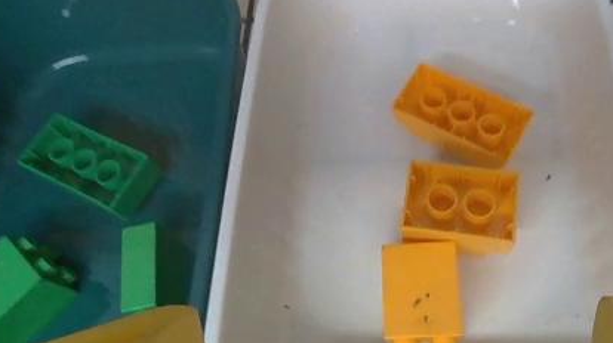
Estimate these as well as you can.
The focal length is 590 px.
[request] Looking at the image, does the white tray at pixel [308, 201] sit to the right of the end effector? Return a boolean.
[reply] false
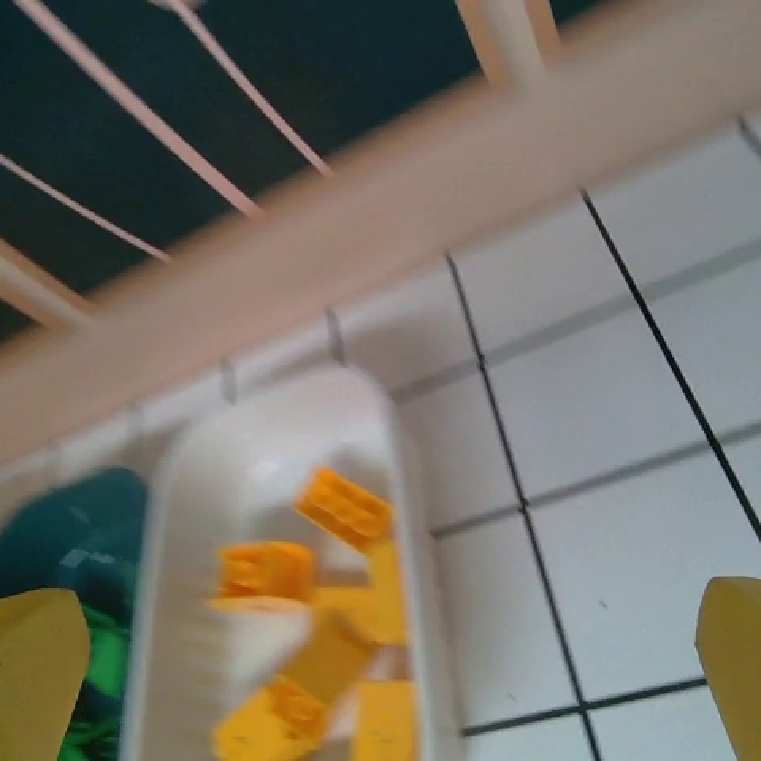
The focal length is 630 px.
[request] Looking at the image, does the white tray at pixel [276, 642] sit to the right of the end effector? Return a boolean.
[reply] false
